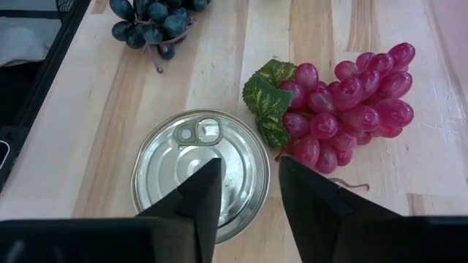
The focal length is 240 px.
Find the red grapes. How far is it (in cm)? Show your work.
Pixel: (344, 102)
Opposite edges: (283, 125), (402, 100)
Span in the image = sqrt((402 - 283)^2 + (125 - 100)^2) = 122 px
True span: about 7.5 cm
Depth = focal length * true span / span in the image = 240 * 7.5 / 122 = 14.8 cm
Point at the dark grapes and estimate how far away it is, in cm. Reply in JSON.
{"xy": [156, 20], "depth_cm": 20.8}
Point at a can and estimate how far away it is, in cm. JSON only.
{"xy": [170, 165], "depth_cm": 15.3}
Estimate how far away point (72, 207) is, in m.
0.186
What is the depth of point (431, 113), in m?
0.196
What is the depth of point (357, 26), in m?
0.237
